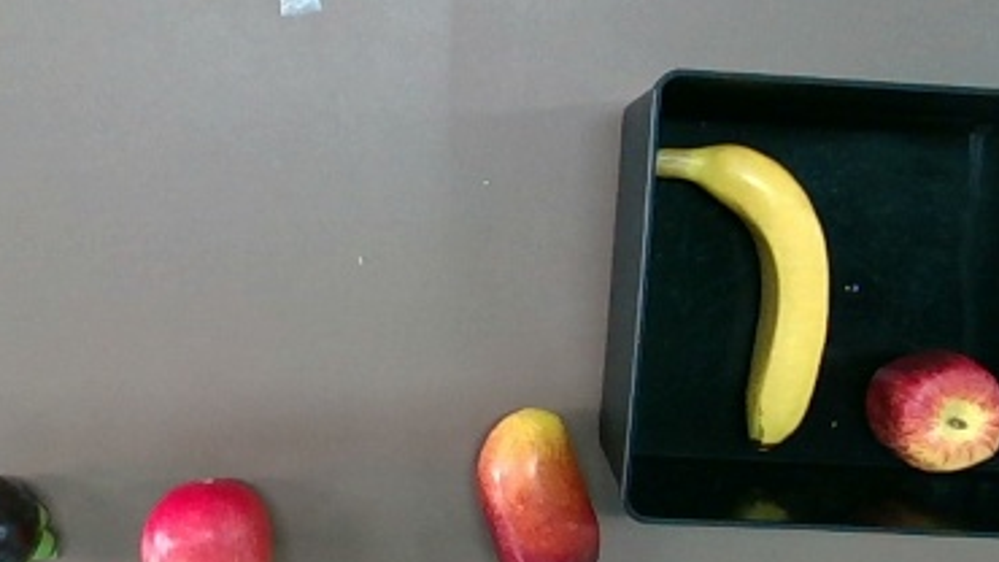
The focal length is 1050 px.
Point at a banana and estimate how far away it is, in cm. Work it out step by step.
Location: (754, 187)
Endpoints: (719, 143), (809, 400)
Span in pixels = √((809 − 719)² + (400 − 143)²) = 272 px
Physical span ≈ 16.3 cm
Depth = focal length × physical span / span in pixels = 1050 × 16.3 / 272 = 62.9 cm
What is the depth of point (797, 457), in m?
0.660
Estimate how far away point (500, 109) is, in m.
0.639
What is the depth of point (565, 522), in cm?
60.7
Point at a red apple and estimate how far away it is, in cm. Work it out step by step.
Location: (935, 403)
Endpoints: (936, 349), (936, 471)
Span in pixels = 471 − 349 = 122 px
Physical span ≈ 7.0 cm
Depth = focal length × physical span / span in pixels = 1050 × 7.0 / 122 = 60.2 cm
